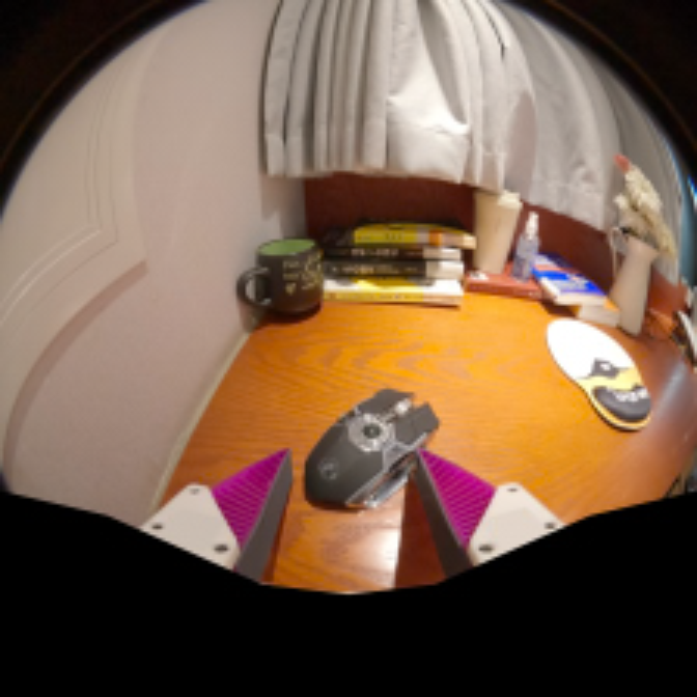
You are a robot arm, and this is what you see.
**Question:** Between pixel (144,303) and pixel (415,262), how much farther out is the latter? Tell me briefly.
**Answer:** Pixel (415,262) sits 9.3 inches further back.

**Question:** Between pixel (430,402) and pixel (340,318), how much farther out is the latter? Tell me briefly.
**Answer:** Pixel (340,318) sits 4.8 inches further back.

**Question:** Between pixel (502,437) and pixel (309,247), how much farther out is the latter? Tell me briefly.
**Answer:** Pixel (309,247) sits 4.8 inches further back.

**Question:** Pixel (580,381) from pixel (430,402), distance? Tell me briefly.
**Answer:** My estimate is 8.7 inches.

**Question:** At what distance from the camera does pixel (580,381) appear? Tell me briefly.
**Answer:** 10.0 inches from the camera.

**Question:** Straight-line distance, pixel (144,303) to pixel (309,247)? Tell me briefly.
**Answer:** Estimated: 8.8 inches.

